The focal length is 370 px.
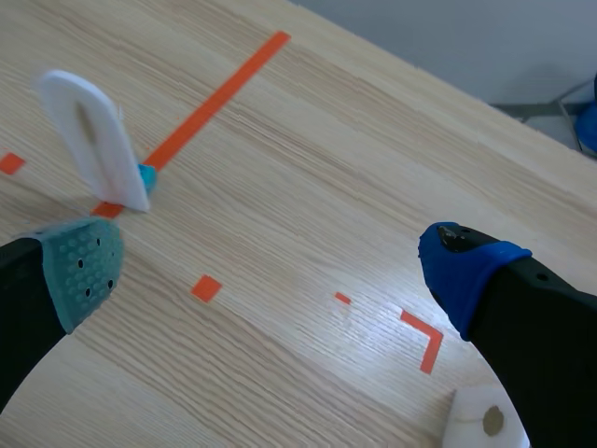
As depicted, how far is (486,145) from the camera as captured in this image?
0.456m

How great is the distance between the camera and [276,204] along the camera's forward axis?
36.7 cm

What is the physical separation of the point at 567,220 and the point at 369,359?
12.10 inches

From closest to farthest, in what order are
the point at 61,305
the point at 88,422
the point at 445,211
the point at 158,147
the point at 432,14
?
the point at 61,305, the point at 88,422, the point at 158,147, the point at 445,211, the point at 432,14

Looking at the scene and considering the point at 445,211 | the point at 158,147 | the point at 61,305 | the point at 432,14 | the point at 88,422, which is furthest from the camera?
the point at 432,14

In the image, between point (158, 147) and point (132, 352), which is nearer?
point (132, 352)

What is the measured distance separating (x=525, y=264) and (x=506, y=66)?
4.923 ft

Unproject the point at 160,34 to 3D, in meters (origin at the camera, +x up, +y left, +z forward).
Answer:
(0.225, 0.171, 0.431)

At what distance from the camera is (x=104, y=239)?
0.100m

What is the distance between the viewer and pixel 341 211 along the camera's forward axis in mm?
377

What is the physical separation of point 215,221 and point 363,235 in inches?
5.75

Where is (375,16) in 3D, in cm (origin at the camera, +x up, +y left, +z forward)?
(66.2, -22.9, 116.3)

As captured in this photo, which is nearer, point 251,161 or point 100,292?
point 100,292

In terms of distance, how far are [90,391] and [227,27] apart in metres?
0.421

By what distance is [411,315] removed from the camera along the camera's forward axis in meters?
0.345

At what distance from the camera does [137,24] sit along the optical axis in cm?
43.1

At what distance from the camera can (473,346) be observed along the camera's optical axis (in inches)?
13.52

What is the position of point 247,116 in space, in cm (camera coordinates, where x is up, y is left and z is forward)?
(11.8, 6.3, 40.5)

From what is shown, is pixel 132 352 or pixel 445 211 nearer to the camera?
pixel 132 352

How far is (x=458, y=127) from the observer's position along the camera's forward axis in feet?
1.505

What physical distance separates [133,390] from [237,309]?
99 mm

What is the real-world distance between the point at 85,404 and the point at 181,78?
1.083 feet

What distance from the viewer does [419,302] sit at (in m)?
0.352
